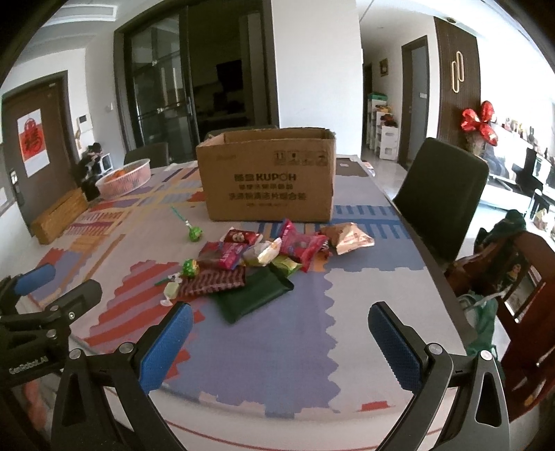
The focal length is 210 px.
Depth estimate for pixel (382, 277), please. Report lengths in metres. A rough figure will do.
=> Its depth is about 0.27m.
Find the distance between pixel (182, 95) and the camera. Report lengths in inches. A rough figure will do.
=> Estimated at 54in.
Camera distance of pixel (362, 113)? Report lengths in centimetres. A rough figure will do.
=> It's roughly 124cm from the lens.
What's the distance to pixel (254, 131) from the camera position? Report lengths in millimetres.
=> It's 421mm away.
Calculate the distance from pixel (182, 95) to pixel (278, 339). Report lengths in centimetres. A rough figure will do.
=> approx 194cm
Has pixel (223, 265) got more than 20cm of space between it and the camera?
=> yep
